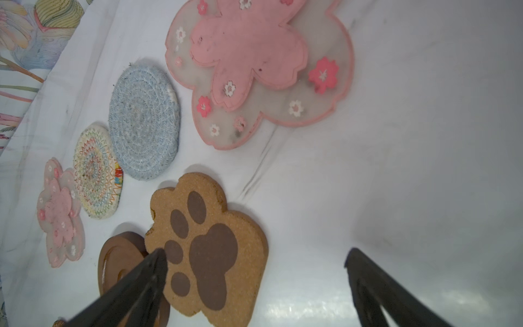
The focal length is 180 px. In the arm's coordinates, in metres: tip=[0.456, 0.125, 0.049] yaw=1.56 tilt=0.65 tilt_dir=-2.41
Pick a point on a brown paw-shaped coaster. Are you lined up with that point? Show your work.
Brown paw-shaped coaster: pixel (213, 242)
Spot straight below the gripper: (275, 233)
Gap right in the picture: about -0.049 m
Gap up in the picture: about -0.014 m
Picture right, in the arm's axes = (cos(yaw), sin(yaw)) = (cos(1.56), sin(1.56)) = (0.011, 1.000)
Picture up, in the arm's axes = (-sin(yaw), cos(yaw)) = (-1.000, 0.011)
Move = gap right * picture right + gap up * picture up = -0.049 * (0.011, 1.000) + (-0.014) * (-1.000, 0.011) = (0.013, -0.049) m
Goal = tip + move = (0.456, 0.125) + (0.013, -0.049) = (0.469, 0.076) m
Distance to move = sqrt(0.013^2 + (-0.049)^2) = 0.051 m
Lined up (within 0.02 m)? 0.051 >= 0.02, so no
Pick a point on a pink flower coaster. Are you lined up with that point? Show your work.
Pink flower coaster: pixel (262, 57)
Spot straight below the gripper: (275, 233)
Gap right in the picture: about -0.007 m
Gap up in the picture: about 0.112 m
Picture right, in the arm's axes = (cos(yaw), sin(yaw)) = (cos(1.56), sin(1.56)) = (0.011, 1.000)
Picture up, in the arm's axes = (-sin(yaw), cos(yaw)) = (-1.000, 0.011)
Move = gap right * picture right + gap up * picture up = -0.007 * (0.011, 1.000) + 0.112 * (-1.000, 0.011) = (-0.112, -0.006) m
Goal = tip + move = (0.456, 0.125) + (-0.112, -0.006) = (0.344, 0.119) m
Distance to move = sqrt((-0.112)^2 + (-0.006)^2) = 0.112 m
Lined up (within 0.02 m)? 0.112 >= 0.02, so no
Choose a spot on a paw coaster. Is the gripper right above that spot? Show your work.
Paw coaster: pixel (122, 253)
Spot straight below the gripper: (275, 233)
Gap right in the picture: about -0.166 m
Gap up in the picture: about -0.046 m
Picture right, in the arm's axes = (cos(yaw), sin(yaw)) = (cos(1.56), sin(1.56)) = (0.011, 1.000)
Picture up, in the arm's axes = (-sin(yaw), cos(yaw)) = (-1.000, 0.011)
Move = gap right * picture right + gap up * picture up = -0.166 * (0.011, 1.000) + (-0.046) * (-1.000, 0.011) = (0.044, -0.167) m
Goal = tip + move = (0.456, 0.125) + (0.044, -0.167) = (0.500, -0.042) m
Distance to move = sqrt(0.044^2 + (-0.167)^2) = 0.173 m
Lined up (within 0.02 m)? 0.173 >= 0.02, so no
